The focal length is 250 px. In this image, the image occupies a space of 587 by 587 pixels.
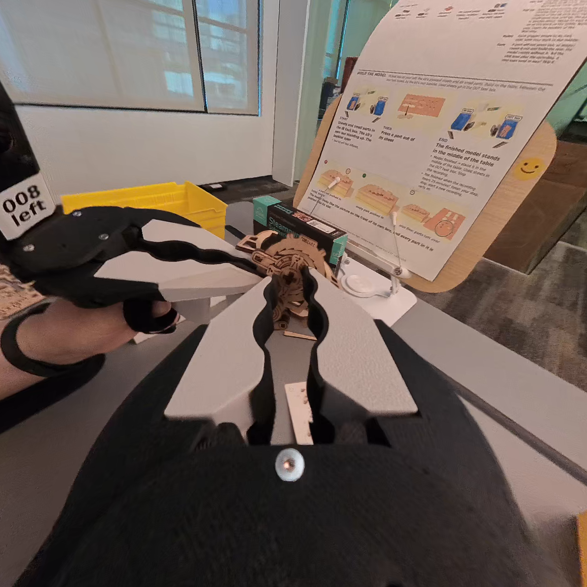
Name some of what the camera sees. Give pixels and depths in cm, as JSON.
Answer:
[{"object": "white stand", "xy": [381, 295], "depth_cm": 53.9}, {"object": "model", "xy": [290, 260], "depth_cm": 14.9}, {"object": "small loose wooden stick", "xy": [298, 335], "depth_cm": 43.2}]

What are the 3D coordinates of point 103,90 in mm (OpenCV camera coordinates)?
(-1589, -1697, 2057)

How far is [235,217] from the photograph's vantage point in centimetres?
77.4

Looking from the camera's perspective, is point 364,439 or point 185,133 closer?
point 364,439

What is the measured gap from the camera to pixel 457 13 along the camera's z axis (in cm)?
33.1

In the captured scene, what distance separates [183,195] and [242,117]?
2850mm

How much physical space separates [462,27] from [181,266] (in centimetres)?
47.4

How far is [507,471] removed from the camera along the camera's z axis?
1.000 feet

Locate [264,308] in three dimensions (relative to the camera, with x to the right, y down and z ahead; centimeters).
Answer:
(-1.2, 0.6, 10.2)

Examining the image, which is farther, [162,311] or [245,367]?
[162,311]

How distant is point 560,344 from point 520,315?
253 millimetres

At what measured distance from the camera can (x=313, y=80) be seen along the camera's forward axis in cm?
290.4

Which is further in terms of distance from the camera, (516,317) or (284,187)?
(284,187)

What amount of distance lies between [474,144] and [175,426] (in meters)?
0.422

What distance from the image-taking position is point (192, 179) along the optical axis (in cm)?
285.8

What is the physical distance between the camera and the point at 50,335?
0.189 meters

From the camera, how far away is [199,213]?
1.803 ft

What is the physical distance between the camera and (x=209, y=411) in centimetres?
6.4
